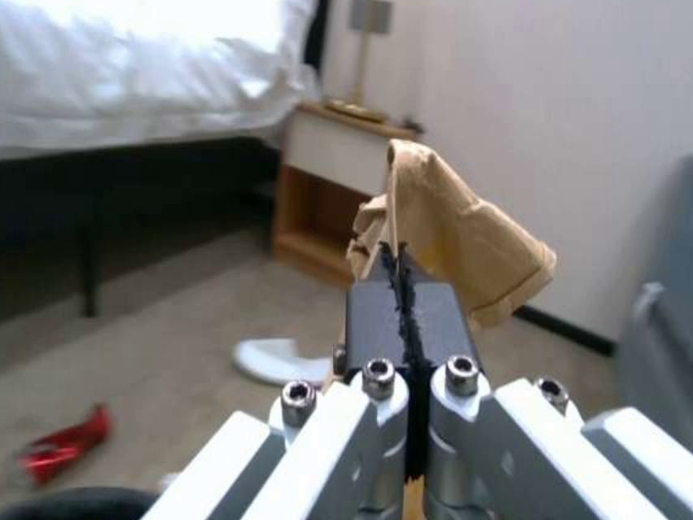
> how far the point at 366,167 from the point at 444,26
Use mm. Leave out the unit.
583
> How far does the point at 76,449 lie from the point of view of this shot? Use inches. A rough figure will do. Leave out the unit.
25
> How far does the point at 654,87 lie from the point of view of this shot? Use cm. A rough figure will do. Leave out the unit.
124
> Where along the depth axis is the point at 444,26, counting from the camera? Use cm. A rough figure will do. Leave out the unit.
150
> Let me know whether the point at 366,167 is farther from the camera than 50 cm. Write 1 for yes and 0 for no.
1
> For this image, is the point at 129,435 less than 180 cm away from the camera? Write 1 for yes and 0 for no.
1
